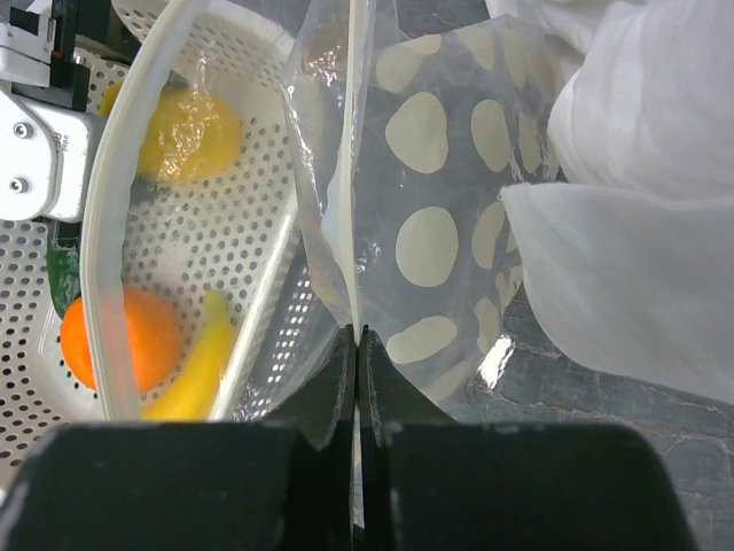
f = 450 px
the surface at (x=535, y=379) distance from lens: 0.316 m.
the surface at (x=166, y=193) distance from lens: 0.370 m.
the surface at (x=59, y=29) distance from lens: 0.198 m.
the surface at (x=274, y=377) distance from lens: 0.352 m.
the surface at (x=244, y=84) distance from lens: 0.346 m.
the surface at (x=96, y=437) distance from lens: 0.033 m.
